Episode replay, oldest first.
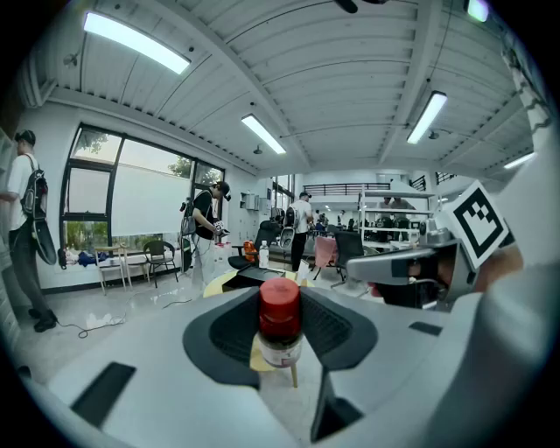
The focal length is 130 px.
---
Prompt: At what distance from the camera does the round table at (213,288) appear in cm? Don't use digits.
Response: sixty-two centimetres

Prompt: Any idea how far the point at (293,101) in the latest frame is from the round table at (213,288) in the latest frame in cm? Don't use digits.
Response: two hundred forty-nine centimetres

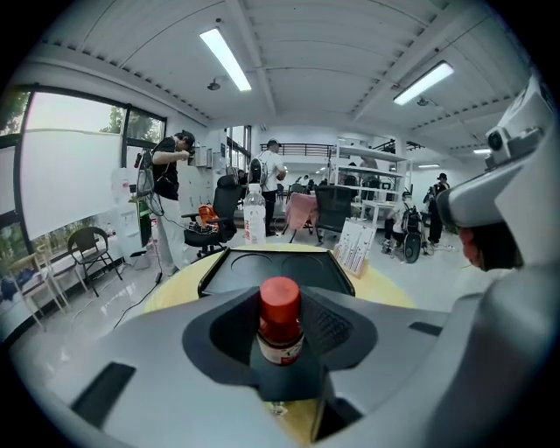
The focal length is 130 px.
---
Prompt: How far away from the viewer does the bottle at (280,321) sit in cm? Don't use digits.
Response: nine centimetres

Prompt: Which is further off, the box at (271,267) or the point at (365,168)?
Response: the point at (365,168)

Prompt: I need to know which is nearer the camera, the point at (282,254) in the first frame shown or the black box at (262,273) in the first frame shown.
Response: the black box at (262,273) in the first frame shown

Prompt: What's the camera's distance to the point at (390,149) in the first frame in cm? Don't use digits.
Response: two hundred eleven centimetres

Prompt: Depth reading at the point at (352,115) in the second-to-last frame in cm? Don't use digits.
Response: one hundred seventy-two centimetres

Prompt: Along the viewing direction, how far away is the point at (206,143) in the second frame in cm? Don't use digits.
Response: three hundred fourteen centimetres

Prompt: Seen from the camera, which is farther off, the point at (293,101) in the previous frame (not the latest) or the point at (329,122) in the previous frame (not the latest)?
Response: the point at (329,122) in the previous frame (not the latest)

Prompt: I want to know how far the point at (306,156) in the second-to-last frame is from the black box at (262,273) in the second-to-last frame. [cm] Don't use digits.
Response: three hundred thirty-eight centimetres

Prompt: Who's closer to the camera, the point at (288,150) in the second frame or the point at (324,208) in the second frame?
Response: the point at (324,208) in the second frame

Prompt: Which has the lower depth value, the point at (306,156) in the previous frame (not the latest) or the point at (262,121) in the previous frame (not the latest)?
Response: the point at (262,121) in the previous frame (not the latest)

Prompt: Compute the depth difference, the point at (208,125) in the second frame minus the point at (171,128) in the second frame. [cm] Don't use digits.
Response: one hundred centimetres

